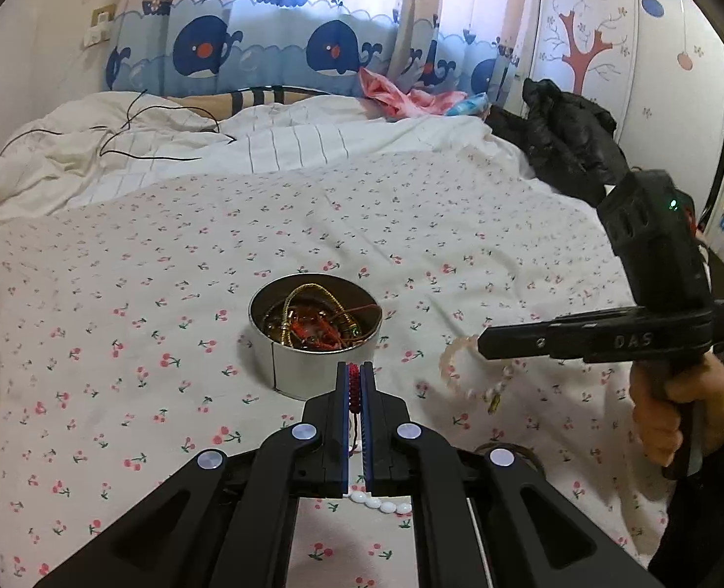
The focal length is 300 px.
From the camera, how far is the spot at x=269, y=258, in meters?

approx. 0.330 m

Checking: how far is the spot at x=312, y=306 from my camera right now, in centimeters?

approx. 24.4 cm

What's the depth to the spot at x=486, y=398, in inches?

approx. 8.9 in

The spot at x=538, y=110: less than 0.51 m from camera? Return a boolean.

false

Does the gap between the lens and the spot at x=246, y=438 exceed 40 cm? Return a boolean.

false

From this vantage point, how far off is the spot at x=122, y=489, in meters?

approx. 0.120 m

